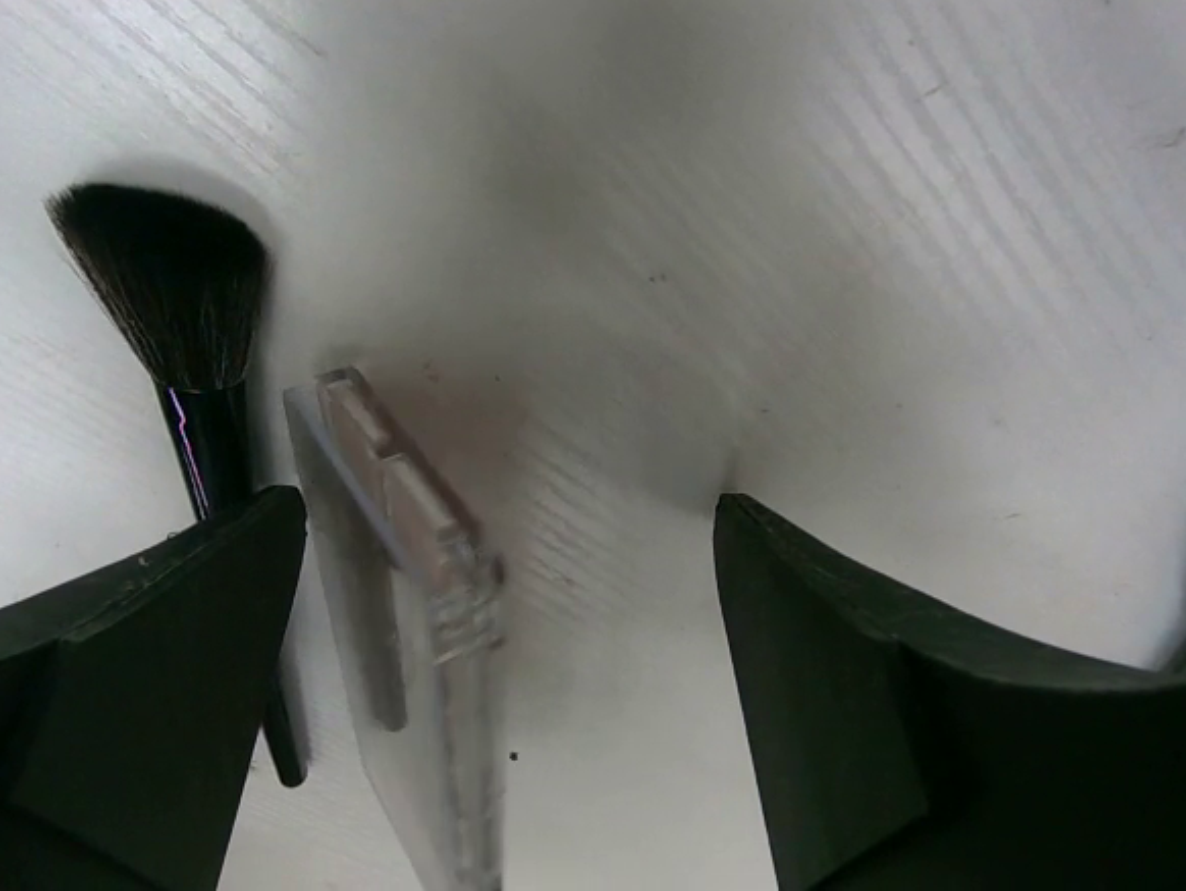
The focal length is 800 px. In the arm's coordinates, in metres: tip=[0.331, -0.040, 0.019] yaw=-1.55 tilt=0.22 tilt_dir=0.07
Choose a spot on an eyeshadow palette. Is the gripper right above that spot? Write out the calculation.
Eyeshadow palette: pixel (410, 604)
Going straight down, the gripper lands at: (505, 498)
Gap right in the picture ~ -0.017 m
Gap up in the picture ~ -0.017 m
Picture right, in the arm's axes = (cos(yaw), sin(yaw)) = (cos(-1.55), sin(-1.55)) = (0.021, -1.000)
Picture up, in the arm's axes = (-sin(yaw), cos(yaw)) = (1.000, 0.021)
Move = gap right * picture right + gap up * picture up = -0.017 * (0.021, -1.000) + (-0.017) * (1.000, 0.021) = (-0.017, 0.017) m
Goal = tip + move = (0.331, -0.040) + (-0.017, 0.017) = (0.314, -0.023) m
Length of the move = sqrt((-0.017)**2 + 0.017**2) = 0.024 m
Lined up (within 0.02 m)? 0.024 >= 0.02, so no
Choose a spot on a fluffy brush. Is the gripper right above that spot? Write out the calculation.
Fluffy brush: pixel (166, 290)
Going straight down, the gripper lands at: (505, 498)
Gap right in the picture ~ -0.048 m
Gap up in the picture ~ 0.048 m
Picture right, in the arm's axes = (cos(yaw), sin(yaw)) = (cos(-1.55), sin(-1.55)) = (0.021, -1.000)
Picture up, in the arm's axes = (-sin(yaw), cos(yaw)) = (1.000, 0.021)
Move = gap right * picture right + gap up * picture up = -0.048 * (0.021, -1.000) + 0.048 * (1.000, 0.021) = (0.047, 0.049) m
Goal = tip + move = (0.331, -0.040) + (0.047, 0.049) = (0.378, 0.009) m
Length of the move = sqrt(0.047**2 + 0.049**2) = 0.068 m
Lined up (within 0.02 m)? 0.068 >= 0.02, so no
